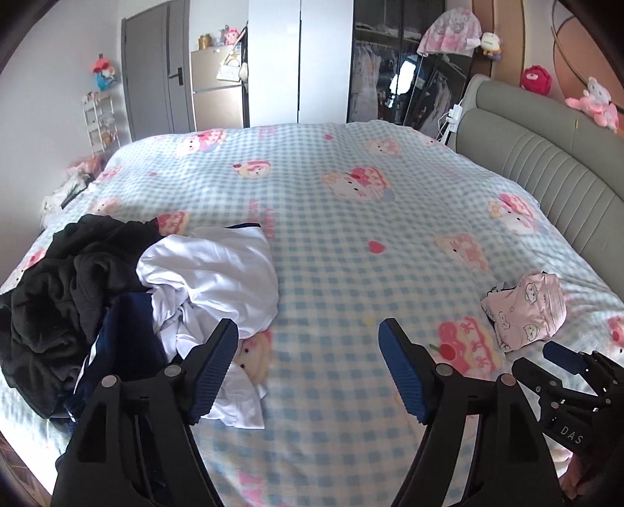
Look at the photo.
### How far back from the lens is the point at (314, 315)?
35.0cm

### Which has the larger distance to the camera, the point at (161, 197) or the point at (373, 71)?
the point at (373, 71)

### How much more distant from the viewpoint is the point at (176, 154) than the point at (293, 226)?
27.6cm

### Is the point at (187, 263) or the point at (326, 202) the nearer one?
the point at (187, 263)

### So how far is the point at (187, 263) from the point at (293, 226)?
25.4cm

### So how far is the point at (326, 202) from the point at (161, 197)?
47.6cm

